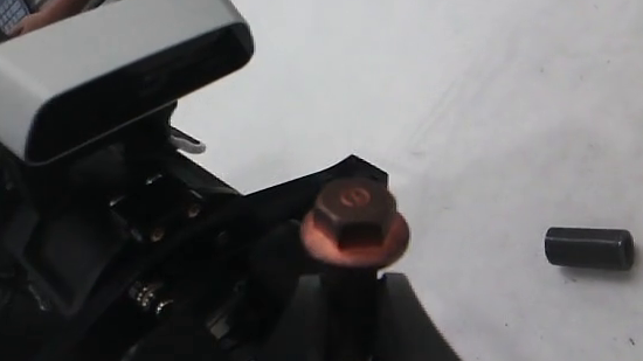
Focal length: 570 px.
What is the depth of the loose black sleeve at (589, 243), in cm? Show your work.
Actual span ≈ 1.7 cm
Opposite edges: (588, 268), (590, 228)
Span in pixels = √((590 - 588)² + (268 - 228)²) = 40 px
Depth = focal length × actual span / span in pixels = 570 × 1.7 / 40 = 24.2 cm
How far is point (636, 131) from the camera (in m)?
0.28
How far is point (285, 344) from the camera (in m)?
0.09
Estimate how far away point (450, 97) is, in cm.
35.7
